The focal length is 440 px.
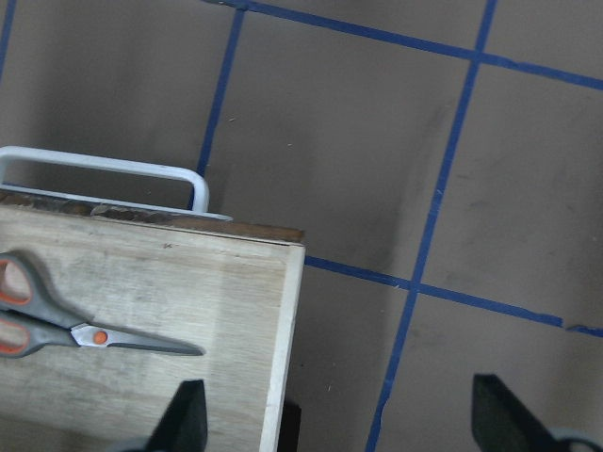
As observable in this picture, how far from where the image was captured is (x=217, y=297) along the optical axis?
346 millimetres

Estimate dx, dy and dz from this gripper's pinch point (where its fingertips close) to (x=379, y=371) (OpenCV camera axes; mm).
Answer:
(67, 92, 295)

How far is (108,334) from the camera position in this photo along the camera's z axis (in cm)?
34.1

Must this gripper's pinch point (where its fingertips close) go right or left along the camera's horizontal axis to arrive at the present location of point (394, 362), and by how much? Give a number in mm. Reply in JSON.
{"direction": "right", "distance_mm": 83}

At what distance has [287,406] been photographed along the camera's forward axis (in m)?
0.461

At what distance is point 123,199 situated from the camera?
464mm

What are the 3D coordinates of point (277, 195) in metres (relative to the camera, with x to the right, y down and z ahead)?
(-0.026, -0.033, 0.454)

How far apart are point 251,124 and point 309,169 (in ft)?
0.249

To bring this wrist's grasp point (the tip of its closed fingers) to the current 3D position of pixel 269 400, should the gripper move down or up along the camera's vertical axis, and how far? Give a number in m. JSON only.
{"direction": "down", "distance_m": 0.058}

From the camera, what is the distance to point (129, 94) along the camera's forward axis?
1.504 feet

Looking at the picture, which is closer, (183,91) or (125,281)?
(125,281)

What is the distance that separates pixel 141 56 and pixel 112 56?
31 mm

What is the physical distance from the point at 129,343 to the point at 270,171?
212 mm

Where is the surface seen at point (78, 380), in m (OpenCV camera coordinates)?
(-0.177, 0.121, 0.344)

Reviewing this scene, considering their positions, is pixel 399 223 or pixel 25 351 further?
pixel 399 223

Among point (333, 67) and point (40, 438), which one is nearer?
point (40, 438)

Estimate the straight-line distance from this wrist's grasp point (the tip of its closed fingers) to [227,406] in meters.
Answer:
0.209

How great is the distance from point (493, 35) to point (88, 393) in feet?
1.611

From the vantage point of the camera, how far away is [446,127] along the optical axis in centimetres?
44.1

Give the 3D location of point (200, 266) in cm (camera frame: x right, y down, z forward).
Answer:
(-8.1, 3.1, 34.8)

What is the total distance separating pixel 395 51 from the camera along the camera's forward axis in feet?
1.447

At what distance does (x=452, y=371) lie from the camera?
45.1 cm

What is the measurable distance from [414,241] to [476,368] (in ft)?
0.480

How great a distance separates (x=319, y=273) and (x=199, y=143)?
0.185 meters

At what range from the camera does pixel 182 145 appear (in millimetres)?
458
